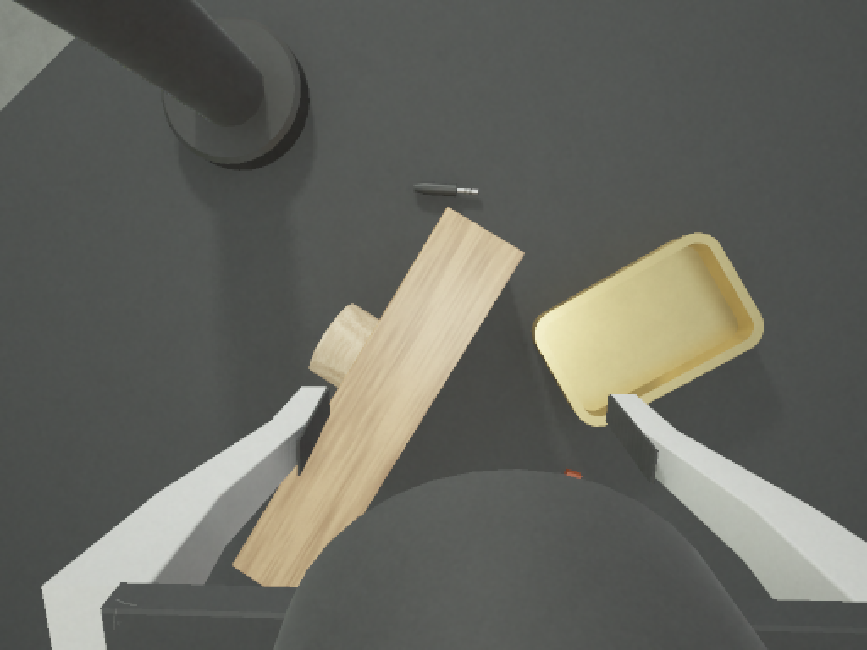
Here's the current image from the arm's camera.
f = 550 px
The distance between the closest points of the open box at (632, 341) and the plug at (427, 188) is 3.3 inches.
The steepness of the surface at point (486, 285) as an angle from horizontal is 0°.
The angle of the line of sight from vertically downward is 6°.
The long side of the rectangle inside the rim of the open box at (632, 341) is 4.2 inches.
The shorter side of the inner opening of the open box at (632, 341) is 2.5 inches.
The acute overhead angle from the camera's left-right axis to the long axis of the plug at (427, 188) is 5°.
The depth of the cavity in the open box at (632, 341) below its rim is 0.7 inches.
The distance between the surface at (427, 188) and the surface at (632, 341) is 6.2 inches.
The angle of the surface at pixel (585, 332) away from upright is 90°.
